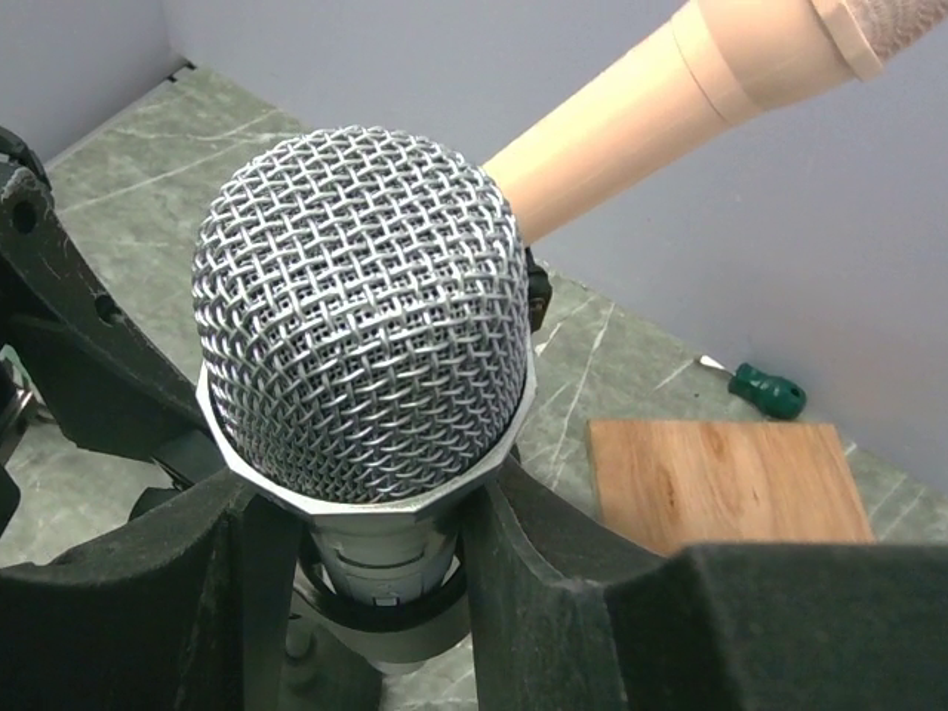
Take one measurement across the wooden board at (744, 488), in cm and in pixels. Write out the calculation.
True size: about 22.0 cm
Endpoints: (597, 488), (855, 488)
Size in pixels = 855 - 597 = 258 px
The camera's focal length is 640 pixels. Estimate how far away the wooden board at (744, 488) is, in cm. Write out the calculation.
Distance from the camera = focal length * true size / size in pixels = 640 * 22.0 / 258 = 54.6 cm
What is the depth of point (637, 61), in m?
0.180
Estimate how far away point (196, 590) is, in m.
0.068
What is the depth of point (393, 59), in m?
0.578
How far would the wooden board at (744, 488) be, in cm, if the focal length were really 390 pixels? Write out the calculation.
Distance from the camera = focal length * true size / size in pixels = 390 * 22.0 / 258 = 33.3 cm
